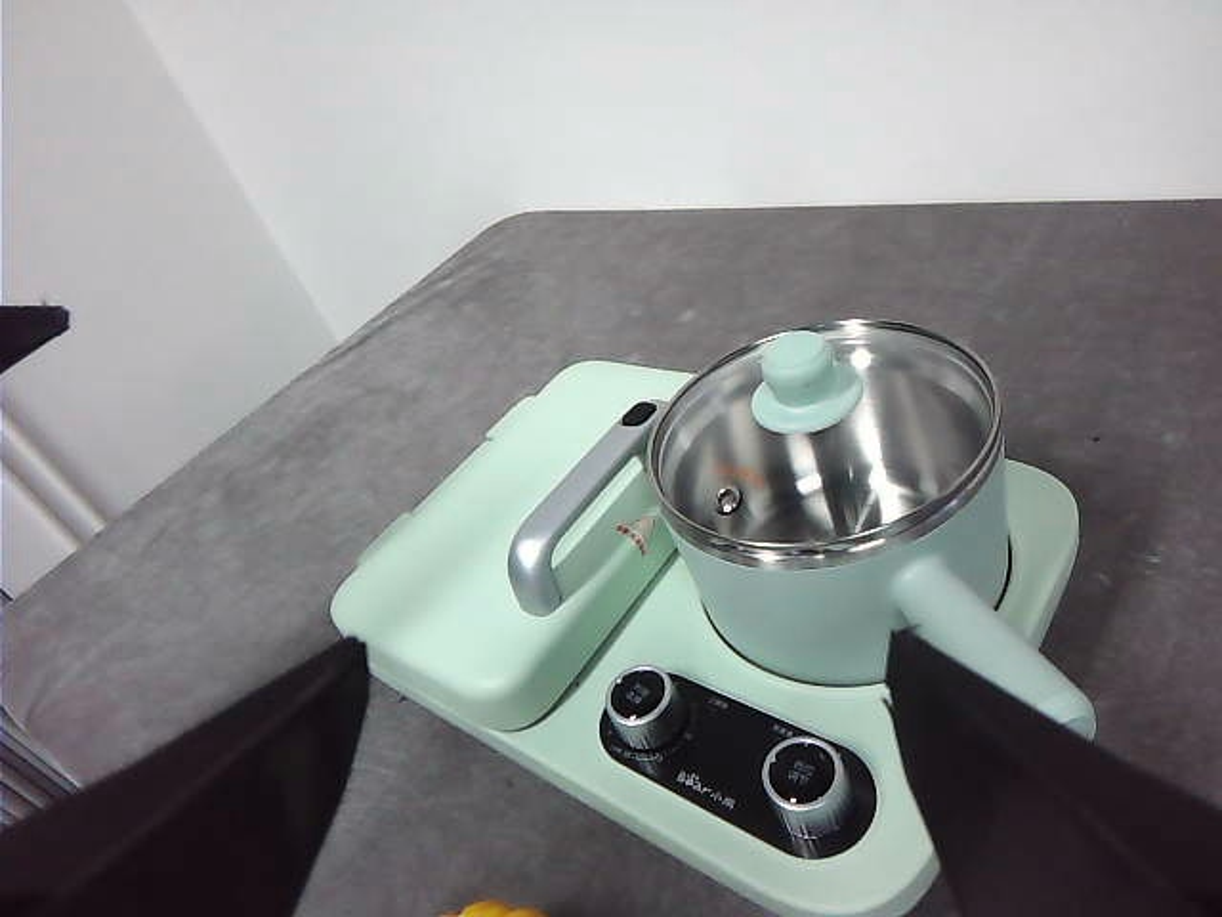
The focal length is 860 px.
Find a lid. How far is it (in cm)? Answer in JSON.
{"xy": [833, 440], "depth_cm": 36.6}
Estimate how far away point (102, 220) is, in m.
1.323
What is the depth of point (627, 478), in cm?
46.8
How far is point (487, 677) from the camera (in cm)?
41.8
